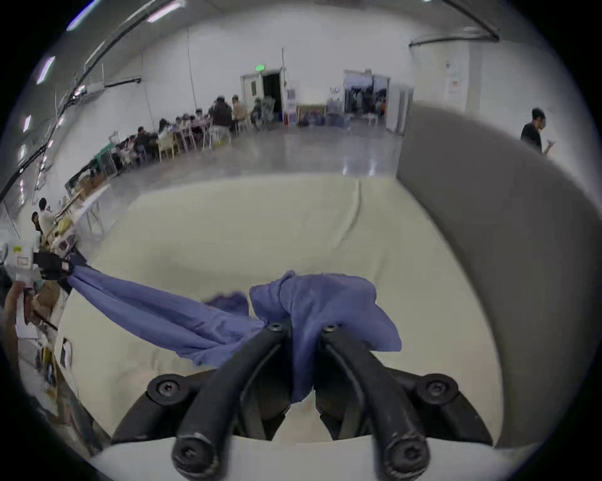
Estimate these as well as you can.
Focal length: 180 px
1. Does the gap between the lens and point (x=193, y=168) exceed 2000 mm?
Yes
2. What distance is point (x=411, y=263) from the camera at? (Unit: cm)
52 cm
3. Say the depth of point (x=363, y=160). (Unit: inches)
105 in
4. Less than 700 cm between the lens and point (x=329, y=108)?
Yes
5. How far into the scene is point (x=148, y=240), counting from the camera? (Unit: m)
0.66 m
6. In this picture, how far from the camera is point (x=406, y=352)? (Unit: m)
0.33 m
